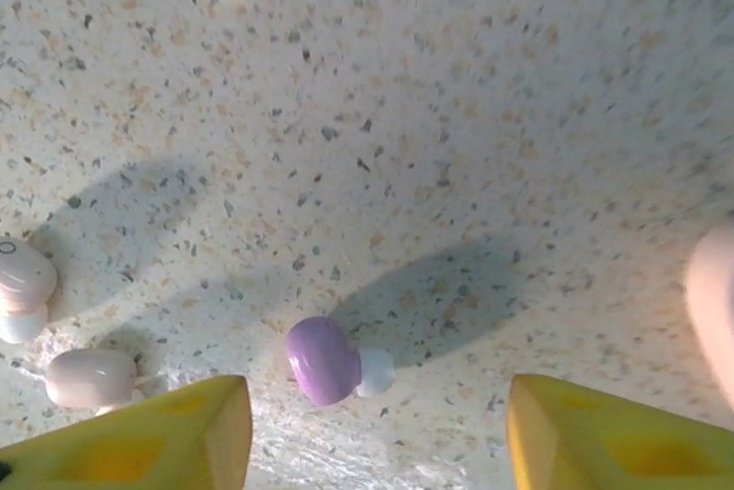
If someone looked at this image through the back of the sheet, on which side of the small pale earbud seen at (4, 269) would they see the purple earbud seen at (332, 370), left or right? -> left
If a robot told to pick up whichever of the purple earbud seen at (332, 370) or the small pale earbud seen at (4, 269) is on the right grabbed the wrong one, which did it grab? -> the small pale earbud
